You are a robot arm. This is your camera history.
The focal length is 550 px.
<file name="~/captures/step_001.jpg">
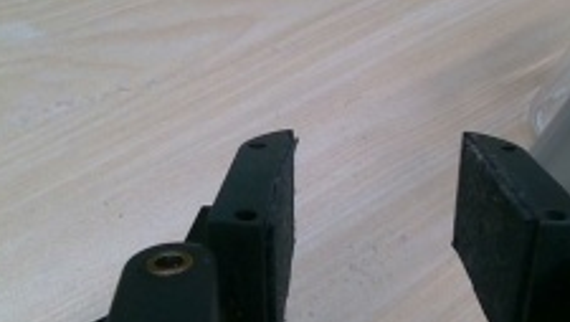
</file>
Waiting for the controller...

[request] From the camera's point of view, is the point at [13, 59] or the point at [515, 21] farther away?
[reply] Looks like the point at [515, 21].
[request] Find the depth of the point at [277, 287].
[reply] Depth: 9 cm.
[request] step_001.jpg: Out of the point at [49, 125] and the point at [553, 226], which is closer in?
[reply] The point at [553, 226], by the look of it.
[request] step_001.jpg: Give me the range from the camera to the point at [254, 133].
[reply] Estimated at 20 cm.
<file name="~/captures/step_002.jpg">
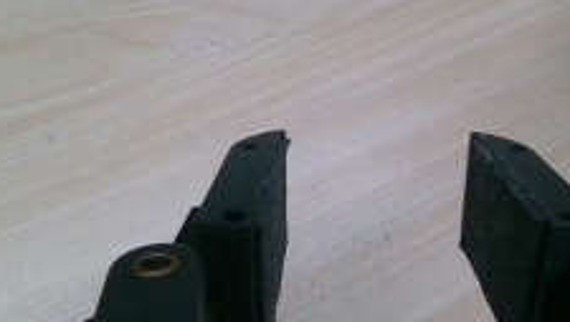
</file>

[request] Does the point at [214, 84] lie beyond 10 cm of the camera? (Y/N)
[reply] Y
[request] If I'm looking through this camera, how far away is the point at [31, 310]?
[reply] About 15 cm from the camera.
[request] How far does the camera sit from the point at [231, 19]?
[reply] Around 22 cm.
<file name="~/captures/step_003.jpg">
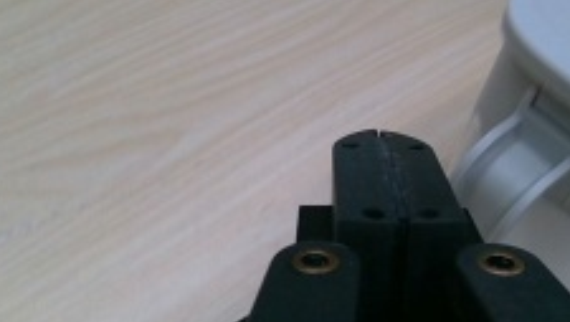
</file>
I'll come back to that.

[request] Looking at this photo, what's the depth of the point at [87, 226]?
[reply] 23 cm or so.
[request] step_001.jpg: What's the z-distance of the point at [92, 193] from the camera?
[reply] Its depth is about 18 cm.
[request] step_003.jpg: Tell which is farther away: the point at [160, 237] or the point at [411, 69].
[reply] The point at [411, 69] sits farther back.
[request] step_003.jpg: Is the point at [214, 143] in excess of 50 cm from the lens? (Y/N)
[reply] N
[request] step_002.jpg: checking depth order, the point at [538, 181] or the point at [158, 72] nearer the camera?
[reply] Pretty sure it's the point at [538, 181].
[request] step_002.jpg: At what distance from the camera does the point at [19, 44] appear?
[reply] Approximately 20 cm.
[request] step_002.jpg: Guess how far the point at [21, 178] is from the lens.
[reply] Somewhere near 17 cm.
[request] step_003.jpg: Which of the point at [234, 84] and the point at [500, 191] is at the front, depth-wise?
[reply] That's the point at [500, 191].
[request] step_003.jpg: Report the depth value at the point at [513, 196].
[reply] Roughly 15 cm from the viewpoint.
